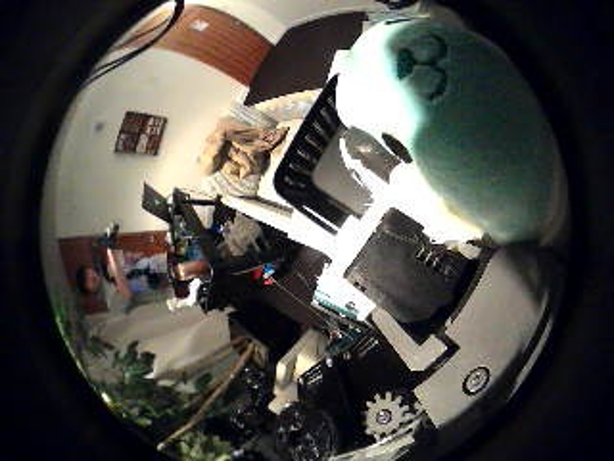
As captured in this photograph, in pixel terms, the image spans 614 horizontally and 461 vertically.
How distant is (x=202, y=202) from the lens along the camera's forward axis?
3.626ft

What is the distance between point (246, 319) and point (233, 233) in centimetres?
86.7

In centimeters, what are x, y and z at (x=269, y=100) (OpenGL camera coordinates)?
(-23.2, 85.1, -76.1)

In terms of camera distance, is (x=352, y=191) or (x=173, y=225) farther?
(x=173, y=225)

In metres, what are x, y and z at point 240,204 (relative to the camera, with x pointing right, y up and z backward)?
(-0.411, 0.145, -0.890)

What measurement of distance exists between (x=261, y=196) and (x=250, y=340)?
4.382 ft

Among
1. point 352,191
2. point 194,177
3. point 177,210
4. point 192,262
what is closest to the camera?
point 352,191

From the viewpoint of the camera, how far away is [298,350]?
2.992 ft

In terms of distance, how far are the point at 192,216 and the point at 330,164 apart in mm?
973

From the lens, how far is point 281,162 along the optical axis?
31.3 cm

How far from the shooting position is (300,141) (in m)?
0.311

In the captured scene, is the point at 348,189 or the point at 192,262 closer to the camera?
the point at 348,189

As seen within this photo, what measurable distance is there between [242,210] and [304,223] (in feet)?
1.943

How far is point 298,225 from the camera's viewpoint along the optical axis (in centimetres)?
46.0

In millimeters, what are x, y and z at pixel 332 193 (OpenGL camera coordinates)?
(81, 95, -397)

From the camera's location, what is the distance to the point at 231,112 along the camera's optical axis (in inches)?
28.17

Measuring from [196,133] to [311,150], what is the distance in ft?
7.815

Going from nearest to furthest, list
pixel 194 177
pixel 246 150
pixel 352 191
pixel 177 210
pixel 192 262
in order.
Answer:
1. pixel 352 191
2. pixel 192 262
3. pixel 246 150
4. pixel 177 210
5. pixel 194 177

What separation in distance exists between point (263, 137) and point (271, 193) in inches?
14.84

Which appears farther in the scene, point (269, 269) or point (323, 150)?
point (269, 269)

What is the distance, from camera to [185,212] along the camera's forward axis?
82.4 centimetres

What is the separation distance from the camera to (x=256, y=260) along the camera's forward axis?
841 mm

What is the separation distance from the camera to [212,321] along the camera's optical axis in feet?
5.708
